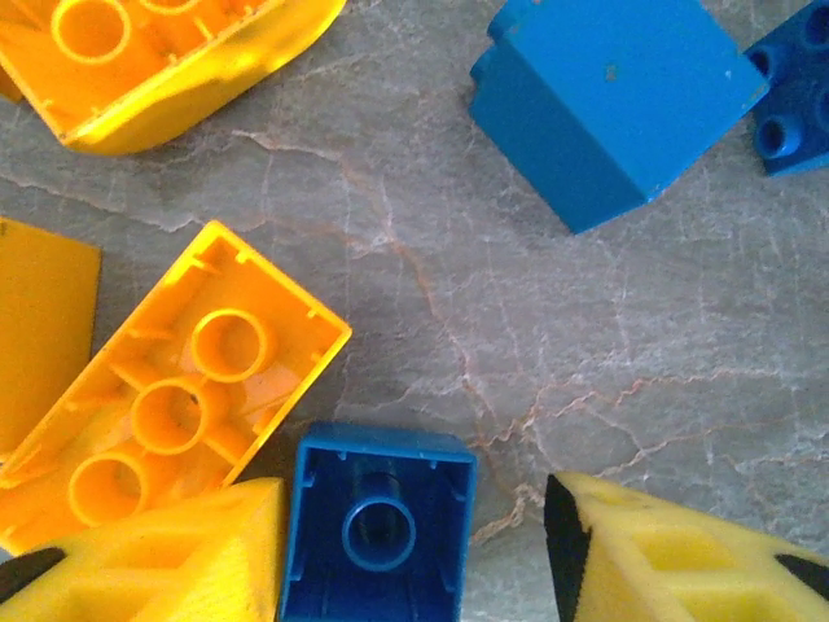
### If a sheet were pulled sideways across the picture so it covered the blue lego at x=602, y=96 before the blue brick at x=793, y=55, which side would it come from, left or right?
left

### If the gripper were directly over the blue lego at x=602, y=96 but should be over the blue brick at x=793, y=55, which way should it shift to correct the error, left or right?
right

